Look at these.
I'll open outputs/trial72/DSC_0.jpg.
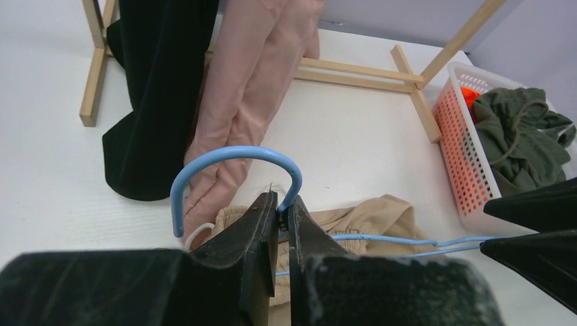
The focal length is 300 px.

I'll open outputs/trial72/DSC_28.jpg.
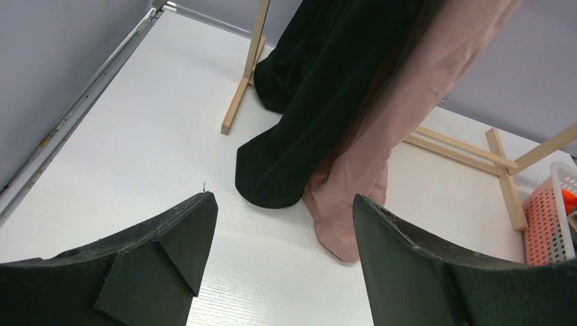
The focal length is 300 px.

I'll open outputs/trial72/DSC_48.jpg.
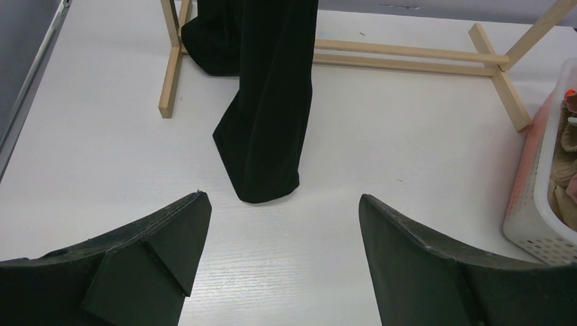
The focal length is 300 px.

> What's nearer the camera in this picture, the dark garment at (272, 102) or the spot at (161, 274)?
spot at (161, 274)
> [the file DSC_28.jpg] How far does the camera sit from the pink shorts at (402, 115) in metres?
0.264
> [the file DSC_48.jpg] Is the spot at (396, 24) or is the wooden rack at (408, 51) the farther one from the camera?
spot at (396, 24)
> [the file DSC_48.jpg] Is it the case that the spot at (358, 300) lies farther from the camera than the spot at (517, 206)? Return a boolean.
False
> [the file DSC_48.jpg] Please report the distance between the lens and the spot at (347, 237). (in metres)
0.371
